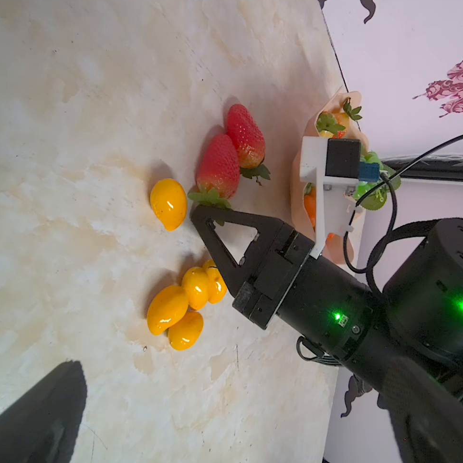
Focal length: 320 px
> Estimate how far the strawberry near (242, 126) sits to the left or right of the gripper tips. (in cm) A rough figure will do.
right by 1 centimeter
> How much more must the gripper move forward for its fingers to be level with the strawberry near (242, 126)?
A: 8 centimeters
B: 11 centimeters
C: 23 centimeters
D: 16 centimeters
C
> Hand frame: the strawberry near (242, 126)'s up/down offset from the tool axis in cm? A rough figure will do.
up by 1 centimeter
